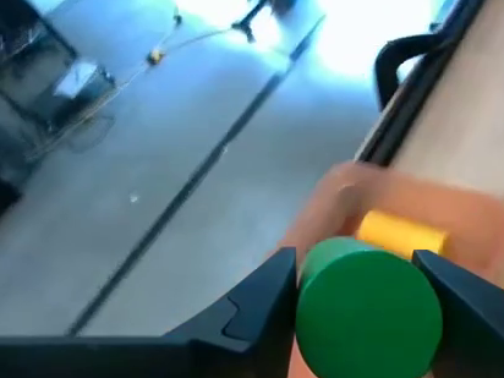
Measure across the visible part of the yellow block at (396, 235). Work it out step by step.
Physical size ≈ 6.1 cm
Edge pixels: (361, 223), (443, 251)
Apparent size = sqrt((443 - 361)^2 + (251 - 223)^2) = 87 px
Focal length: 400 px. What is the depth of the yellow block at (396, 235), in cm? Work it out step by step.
Depth = focal length * physical size / apparent size = 400 * 6.1 / 87 = 28.0 cm
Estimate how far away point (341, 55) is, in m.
1.995
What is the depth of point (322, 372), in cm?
7.8
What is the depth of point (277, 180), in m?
1.596
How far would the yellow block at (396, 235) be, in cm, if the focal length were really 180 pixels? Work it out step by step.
Depth = focal length * physical size / apparent size = 180 * 6.1 / 87 = 12.6 cm
